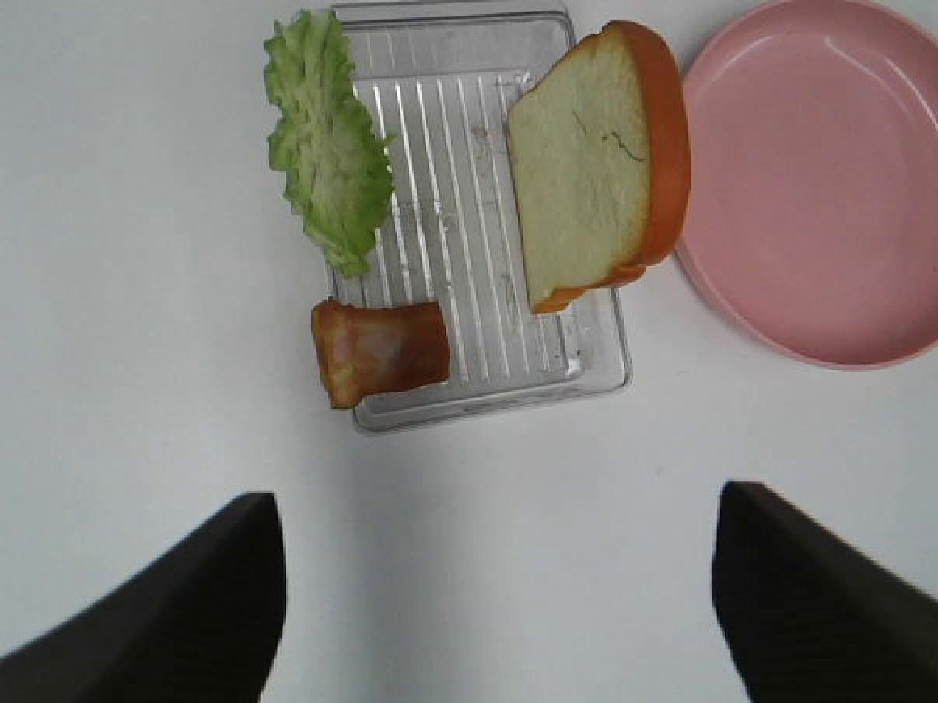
1. Q: how far are the fingertips from the lettuce at pixel 322,140, in cm? Digits only.
26.5
2. Q: how far are the fingertips from the bread at pixel 599,132, in cm? Digits only.
22.8
3. Q: how far are the fingertips from the pink plate at pixel 842,226, in cm? Digits only.
39.7
